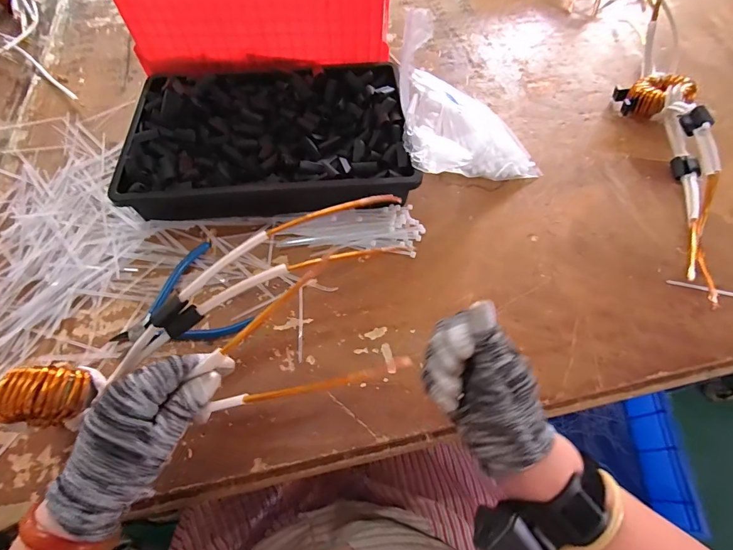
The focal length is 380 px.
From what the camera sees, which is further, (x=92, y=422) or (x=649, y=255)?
(x=649, y=255)

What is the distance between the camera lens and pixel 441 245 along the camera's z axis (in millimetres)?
473

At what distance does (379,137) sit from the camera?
0.490m

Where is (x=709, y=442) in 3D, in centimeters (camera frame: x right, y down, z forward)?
(92.8, 45.4, 106.0)

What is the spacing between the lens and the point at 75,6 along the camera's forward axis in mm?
746

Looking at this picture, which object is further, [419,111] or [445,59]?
[445,59]

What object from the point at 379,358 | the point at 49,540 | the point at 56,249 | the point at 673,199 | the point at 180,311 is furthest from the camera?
the point at 673,199

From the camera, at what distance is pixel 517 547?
26.4cm

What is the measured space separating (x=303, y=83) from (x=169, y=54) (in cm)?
21.9

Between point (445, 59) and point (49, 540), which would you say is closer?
point (49, 540)

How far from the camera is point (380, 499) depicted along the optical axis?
18.84 inches

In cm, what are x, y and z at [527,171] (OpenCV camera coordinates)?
(22.4, -14.5, 52.8)

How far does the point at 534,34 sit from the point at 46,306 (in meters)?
0.895

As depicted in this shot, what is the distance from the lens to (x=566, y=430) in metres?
1.037

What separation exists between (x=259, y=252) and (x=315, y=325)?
12.3 cm

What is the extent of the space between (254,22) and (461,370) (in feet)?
1.791

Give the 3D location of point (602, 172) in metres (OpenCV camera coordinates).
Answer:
(0.333, -0.145, 0.538)

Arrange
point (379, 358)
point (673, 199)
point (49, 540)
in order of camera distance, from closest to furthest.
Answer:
1. point (49, 540)
2. point (379, 358)
3. point (673, 199)

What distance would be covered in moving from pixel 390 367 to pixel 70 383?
287mm

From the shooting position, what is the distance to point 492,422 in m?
0.275

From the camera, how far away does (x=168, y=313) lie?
1.049 ft

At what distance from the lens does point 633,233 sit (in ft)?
1.598

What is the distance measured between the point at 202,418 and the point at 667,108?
2.310ft
